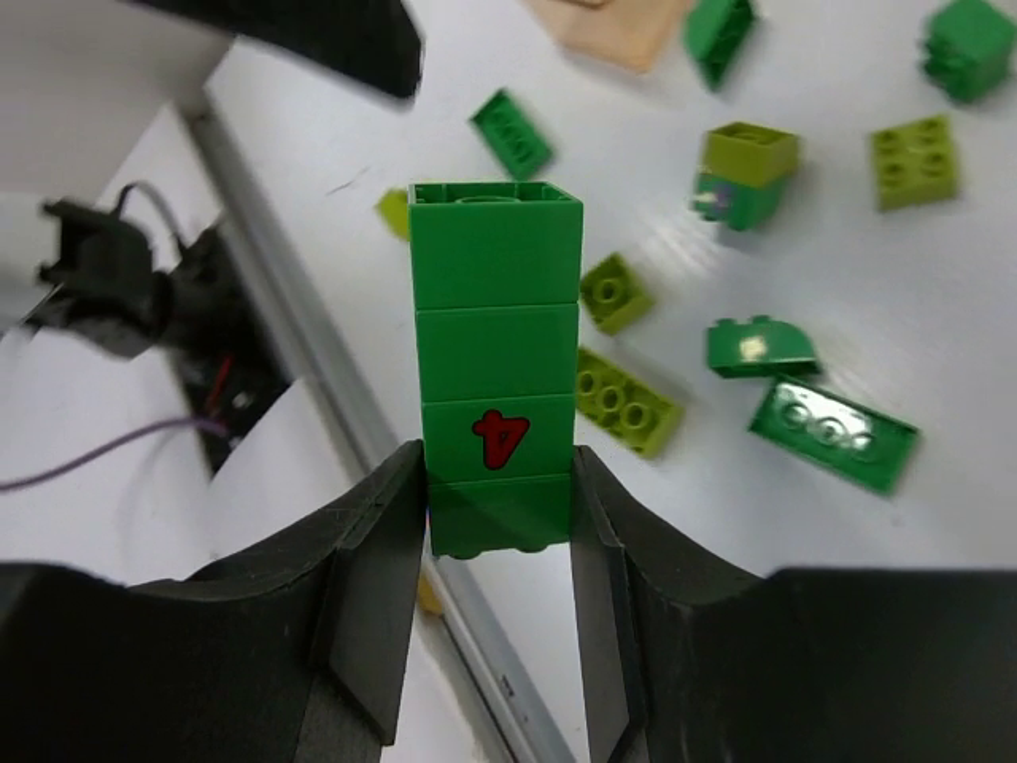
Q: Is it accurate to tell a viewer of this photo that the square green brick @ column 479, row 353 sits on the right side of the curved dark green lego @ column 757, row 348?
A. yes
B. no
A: B. no
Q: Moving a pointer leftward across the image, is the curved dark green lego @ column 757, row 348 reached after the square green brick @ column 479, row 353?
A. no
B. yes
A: A. no
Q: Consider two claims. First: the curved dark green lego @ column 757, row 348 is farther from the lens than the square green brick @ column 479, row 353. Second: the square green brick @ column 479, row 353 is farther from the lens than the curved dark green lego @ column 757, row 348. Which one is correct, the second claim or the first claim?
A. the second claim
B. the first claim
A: B. the first claim
